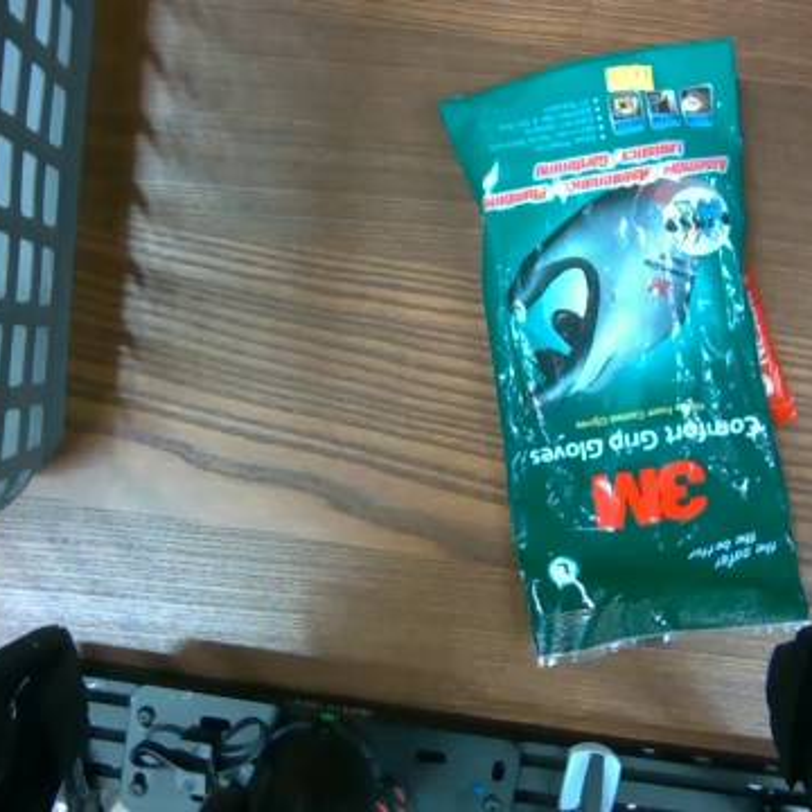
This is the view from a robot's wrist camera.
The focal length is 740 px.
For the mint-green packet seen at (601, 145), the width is 0.123 meters.
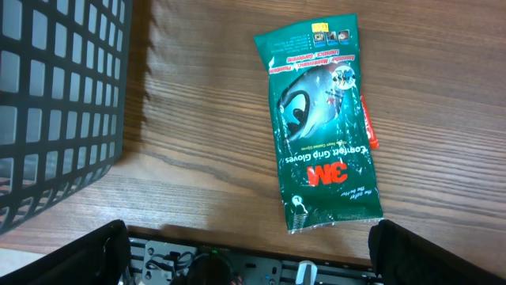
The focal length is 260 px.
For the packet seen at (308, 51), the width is 0.130 meters.
